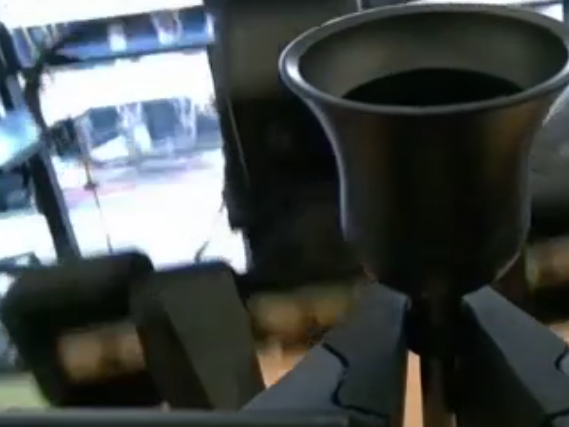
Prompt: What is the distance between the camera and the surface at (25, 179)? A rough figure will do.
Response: 237 centimeters

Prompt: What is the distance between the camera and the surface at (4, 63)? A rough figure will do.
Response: 297 centimeters

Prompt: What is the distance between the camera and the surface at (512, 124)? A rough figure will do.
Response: 7 centimeters

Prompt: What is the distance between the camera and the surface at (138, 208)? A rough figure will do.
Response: 318 centimeters

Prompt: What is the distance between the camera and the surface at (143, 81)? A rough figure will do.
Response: 315 centimeters

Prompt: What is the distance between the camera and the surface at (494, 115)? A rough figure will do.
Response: 7 centimeters

